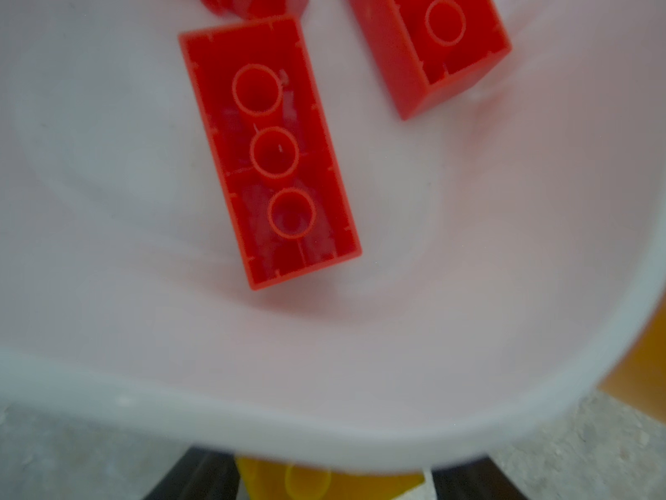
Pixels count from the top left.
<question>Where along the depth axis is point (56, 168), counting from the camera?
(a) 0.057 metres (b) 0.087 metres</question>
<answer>(b)</answer>
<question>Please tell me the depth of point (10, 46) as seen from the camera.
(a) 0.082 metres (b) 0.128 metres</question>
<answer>(a)</answer>
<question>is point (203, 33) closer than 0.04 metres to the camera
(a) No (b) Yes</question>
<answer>(a)</answer>
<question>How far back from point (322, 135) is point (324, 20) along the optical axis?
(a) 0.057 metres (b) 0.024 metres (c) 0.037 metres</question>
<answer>(b)</answer>
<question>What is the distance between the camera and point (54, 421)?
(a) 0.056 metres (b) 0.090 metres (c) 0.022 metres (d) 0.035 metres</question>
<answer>(b)</answer>
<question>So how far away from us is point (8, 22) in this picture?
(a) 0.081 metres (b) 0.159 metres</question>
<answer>(a)</answer>
